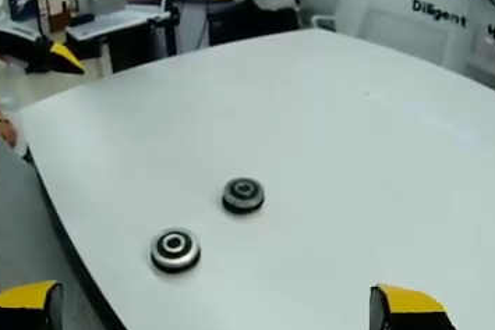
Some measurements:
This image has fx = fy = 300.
> Could you tell me whether the small metal wheel located at x=174, y=248 would fit into a gap 1.7 cm wide? (yes/no)
no
